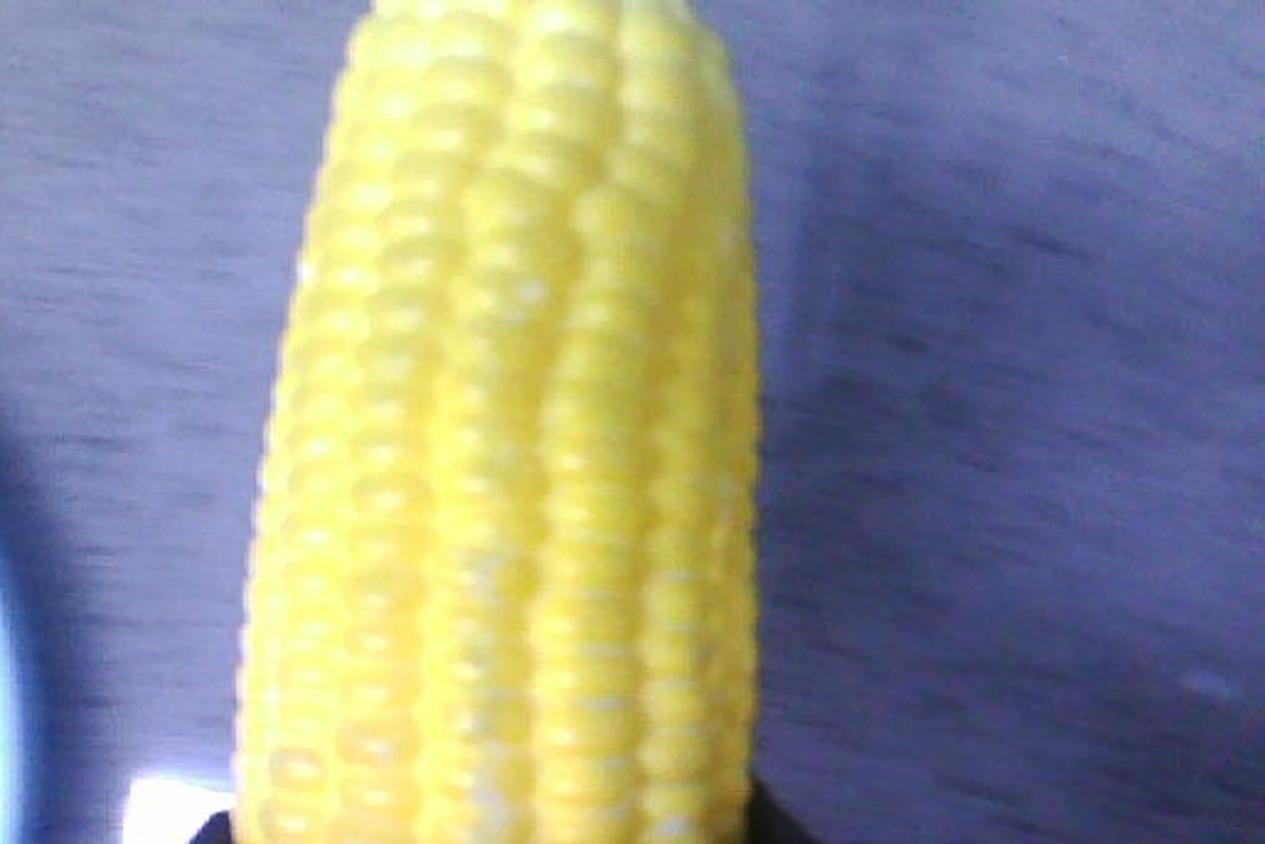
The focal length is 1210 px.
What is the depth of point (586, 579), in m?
0.087
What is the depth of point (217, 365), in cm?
22.3
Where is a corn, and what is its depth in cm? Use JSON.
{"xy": [503, 633], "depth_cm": 8.6}
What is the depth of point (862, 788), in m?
0.192
